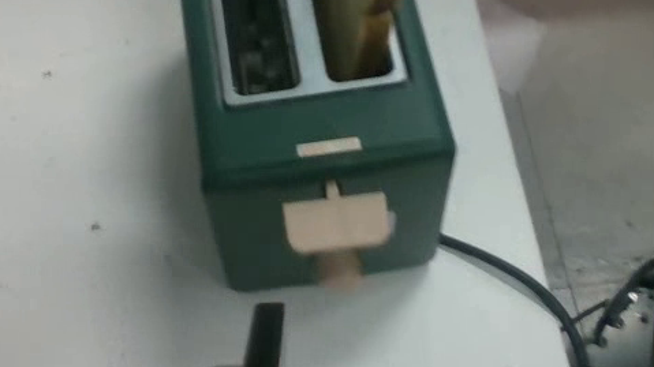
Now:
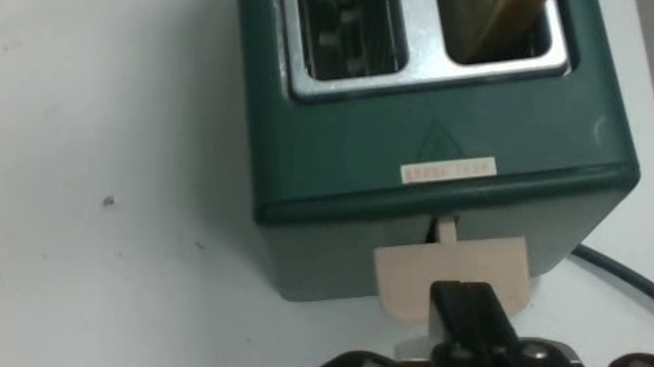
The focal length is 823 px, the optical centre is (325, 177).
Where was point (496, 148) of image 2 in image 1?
[360, 132]
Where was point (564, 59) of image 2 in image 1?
[403, 75]
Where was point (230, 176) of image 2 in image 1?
[188, 204]
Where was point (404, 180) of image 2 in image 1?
[300, 154]
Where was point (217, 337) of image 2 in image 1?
[180, 324]
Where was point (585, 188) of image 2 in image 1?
[419, 156]
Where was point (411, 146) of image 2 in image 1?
[304, 134]
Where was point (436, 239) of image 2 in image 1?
[325, 196]
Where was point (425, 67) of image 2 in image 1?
[313, 84]
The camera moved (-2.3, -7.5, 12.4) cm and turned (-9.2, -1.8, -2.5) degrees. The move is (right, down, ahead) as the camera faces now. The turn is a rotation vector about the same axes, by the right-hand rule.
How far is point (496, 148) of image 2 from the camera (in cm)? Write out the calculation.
Same point in image 1: (360, 132)
Lens distortion: small
Without the rotation = (360, 132) rotated by (9.2, 1.8, 2.5) degrees = (392, -1)
Shift in y = -1 - 148 = -149 px
Pixels from centre = -1 - 177 = -178 px
Depth = (focal length * move down - pixels from centre * move ahead) / shift = (823 * (-7.5) - (-178) * 12.4) / (-149) = (-6172.5 - (-2207.2)) / (-149) = -3965.3 / (-149) = 26.6 cm
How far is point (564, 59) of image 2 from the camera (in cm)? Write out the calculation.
Same point in image 1: (403, 75)
Lens distortion: small
Without the rotation = (403, 75) rotated by (9.2, 1.8, 2.5) degrees = (440, -59)
Shift in x = 440 - 564 = -124 px
Pixels from centre = 440 - 325 = 115 px
Depth = (focal length * move right - pixels from centre * move ahead) / shift = (823 * (-2.3) - 115 * 12.4) / (-124) = (-1892.9 - 1426) / (-124) = -3318.9 / (-124) = 26.8 cm
